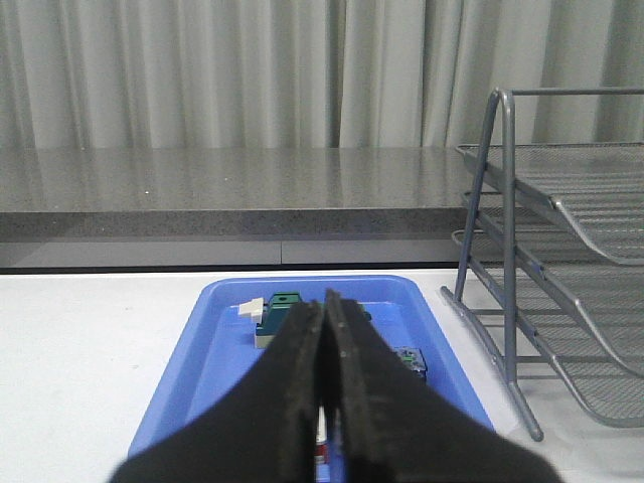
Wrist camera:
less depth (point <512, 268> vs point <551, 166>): point <512, 268>
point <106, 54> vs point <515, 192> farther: point <106, 54>
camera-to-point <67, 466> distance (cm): 37.2
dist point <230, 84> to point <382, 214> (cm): 70.6
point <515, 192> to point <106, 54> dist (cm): 112.7
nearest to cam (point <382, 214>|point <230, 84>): point <382, 214>
